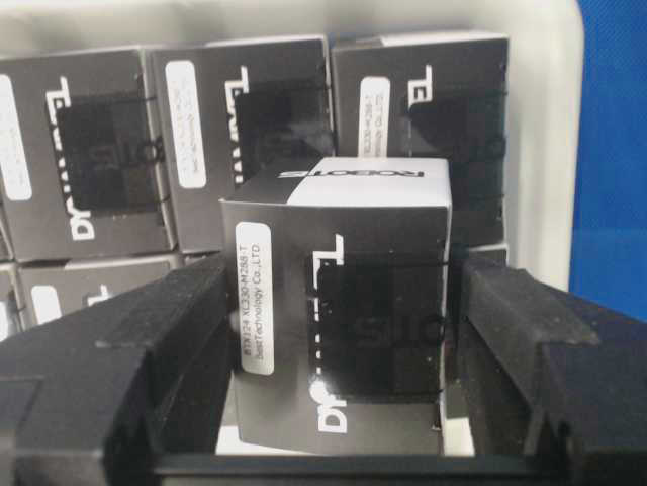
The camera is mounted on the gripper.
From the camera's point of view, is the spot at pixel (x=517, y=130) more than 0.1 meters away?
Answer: Yes
